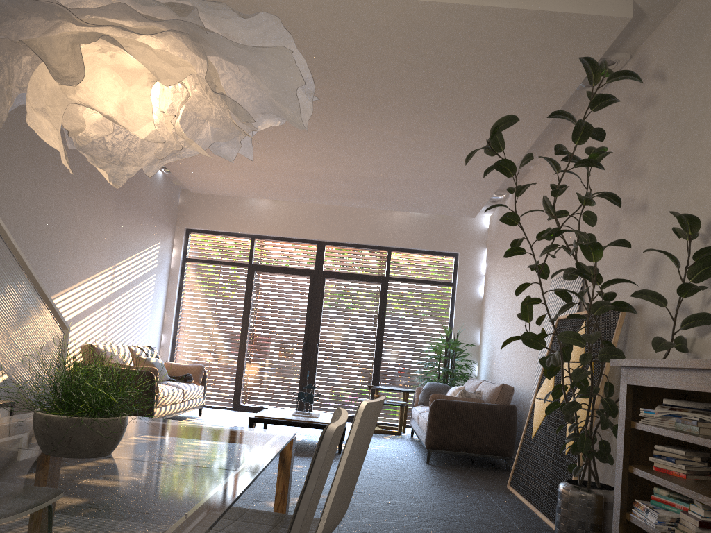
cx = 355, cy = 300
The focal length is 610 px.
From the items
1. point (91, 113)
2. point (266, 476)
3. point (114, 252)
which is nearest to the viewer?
point (91, 113)

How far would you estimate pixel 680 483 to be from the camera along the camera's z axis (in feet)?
9.18

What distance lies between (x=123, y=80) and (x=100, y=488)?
100 centimetres

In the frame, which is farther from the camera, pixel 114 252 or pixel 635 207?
pixel 114 252

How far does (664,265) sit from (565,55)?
1790 millimetres

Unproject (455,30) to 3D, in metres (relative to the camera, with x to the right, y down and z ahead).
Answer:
(0.71, -1.92, 4.39)

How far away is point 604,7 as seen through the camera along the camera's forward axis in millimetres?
4035

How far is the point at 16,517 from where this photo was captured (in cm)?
105

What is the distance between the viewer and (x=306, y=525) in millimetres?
1113

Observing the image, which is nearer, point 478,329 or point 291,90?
point 291,90

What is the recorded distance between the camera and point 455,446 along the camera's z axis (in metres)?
6.48

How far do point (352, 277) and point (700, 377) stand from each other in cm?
774

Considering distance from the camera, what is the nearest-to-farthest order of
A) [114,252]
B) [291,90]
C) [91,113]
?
1. [291,90]
2. [91,113]
3. [114,252]

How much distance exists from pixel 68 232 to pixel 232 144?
209 inches

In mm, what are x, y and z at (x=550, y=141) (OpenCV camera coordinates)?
(2105, -1707, 6623)

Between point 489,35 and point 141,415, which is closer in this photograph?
point 489,35

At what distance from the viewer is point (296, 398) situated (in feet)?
23.7

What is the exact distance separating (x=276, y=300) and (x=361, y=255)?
1.60 meters

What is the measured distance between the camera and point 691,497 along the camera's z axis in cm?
263

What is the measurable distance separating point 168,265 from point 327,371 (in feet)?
10.2

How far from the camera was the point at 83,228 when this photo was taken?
6.97m

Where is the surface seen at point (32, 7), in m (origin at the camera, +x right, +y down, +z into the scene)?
(-0.73, -0.66, 1.39)

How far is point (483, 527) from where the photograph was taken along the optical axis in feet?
13.4
